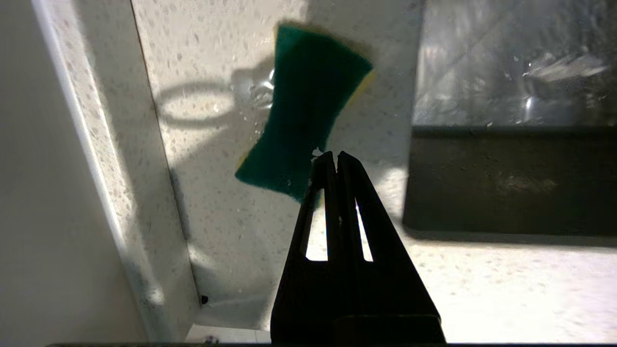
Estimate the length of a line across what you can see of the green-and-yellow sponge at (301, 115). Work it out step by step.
Physical size ≈ 9.7 cm
Edges: (275, 191), (329, 36)
Size in the image = √((329 − 275)² + (191 − 36)²) = 164 px
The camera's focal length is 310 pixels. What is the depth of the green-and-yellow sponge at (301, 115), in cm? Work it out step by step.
Distance from the camera = focal length × physical size / size in the image = 310 × 9.7 / 164 = 18.3 cm
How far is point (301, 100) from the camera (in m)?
0.17
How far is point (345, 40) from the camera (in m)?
0.18
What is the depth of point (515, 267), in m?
0.22
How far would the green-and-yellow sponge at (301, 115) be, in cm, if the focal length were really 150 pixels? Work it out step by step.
Distance from the camera = focal length × physical size / size in the image = 150 × 9.7 / 164 = 8.9 cm
